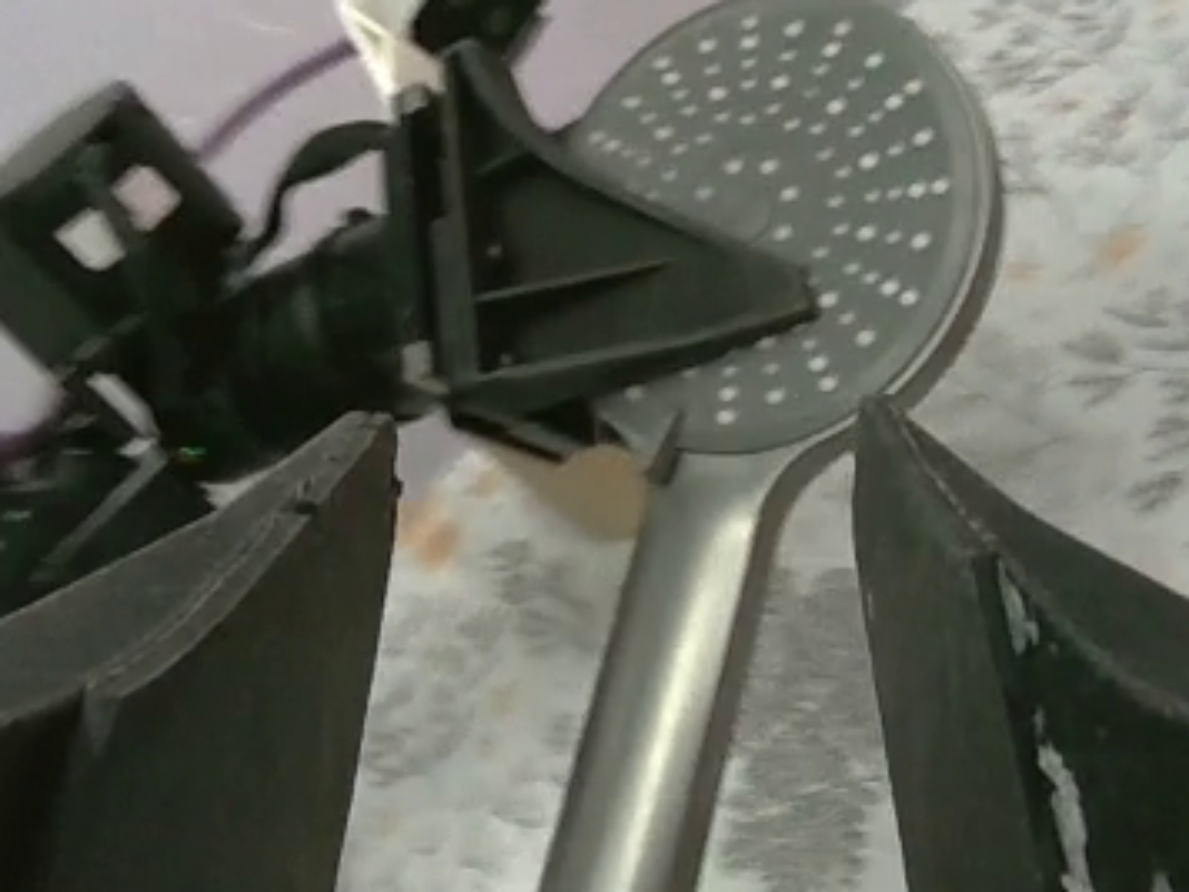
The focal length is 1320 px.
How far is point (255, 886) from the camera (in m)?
0.095
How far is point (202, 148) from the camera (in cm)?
62.6
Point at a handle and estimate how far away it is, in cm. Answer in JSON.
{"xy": [622, 863], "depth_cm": 25.8}
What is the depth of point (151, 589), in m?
0.093
